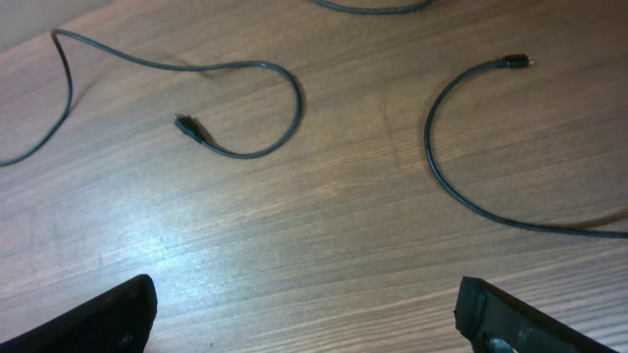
> Is the gripper going to be short of the black plug at (x=186, y=124) even after moving 100 mm in the direction it points? Yes or no?
yes
> How far sideways must you move the gripper to be aligned with the black plug at (x=186, y=124)? Reply in plain English.
152 mm to the left, approximately.
